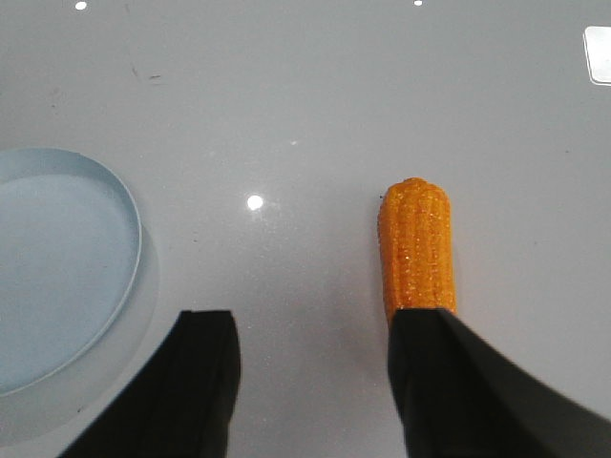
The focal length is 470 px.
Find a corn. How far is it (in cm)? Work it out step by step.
Position in the image: (414, 234)
Edge pixels: (380, 251), (450, 247)
Size in pixels = sqrt((450 - 380)^2 + (251 - 247)^2) = 70 px
Real size: about 4.3 cm
Distance from the camera = focal length * real size / size in pixels = 470 * 4.3 / 70 = 28.9 cm
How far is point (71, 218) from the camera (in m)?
0.366
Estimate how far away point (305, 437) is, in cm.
28.0
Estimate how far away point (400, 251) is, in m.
0.289
